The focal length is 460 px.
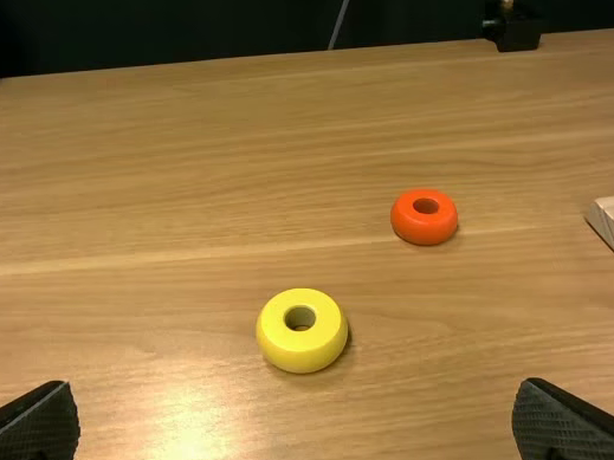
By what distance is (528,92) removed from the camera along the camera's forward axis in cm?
47.0

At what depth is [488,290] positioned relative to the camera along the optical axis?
0.28 metres

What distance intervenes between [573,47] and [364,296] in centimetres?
46.5

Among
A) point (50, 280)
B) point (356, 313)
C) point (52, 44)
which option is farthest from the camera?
point (52, 44)

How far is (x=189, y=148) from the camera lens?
1.362 ft

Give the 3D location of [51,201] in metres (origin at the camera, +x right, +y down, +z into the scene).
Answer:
(-0.205, -0.023, 0.363)

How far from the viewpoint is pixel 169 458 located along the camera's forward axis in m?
0.20

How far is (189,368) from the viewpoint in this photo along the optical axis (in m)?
0.24

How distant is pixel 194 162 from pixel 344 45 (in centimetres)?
33.8

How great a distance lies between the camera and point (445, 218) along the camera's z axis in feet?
0.98

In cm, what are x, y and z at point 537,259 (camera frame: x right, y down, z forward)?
(14.4, 1.9, 29.3)

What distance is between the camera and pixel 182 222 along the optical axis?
335 mm

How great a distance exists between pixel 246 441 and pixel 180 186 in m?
0.22

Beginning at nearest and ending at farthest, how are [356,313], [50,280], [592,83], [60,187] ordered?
[356,313] → [50,280] → [60,187] → [592,83]

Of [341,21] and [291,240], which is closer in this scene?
[291,240]

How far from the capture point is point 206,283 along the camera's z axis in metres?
0.29

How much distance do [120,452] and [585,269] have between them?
280 millimetres

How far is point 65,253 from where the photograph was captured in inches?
12.38

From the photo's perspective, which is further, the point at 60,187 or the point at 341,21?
the point at 341,21

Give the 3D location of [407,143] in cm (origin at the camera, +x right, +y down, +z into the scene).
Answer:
(8.6, -7.4, 40.7)

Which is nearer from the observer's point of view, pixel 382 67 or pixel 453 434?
pixel 453 434

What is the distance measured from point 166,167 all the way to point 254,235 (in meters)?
0.12

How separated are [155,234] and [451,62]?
0.40m
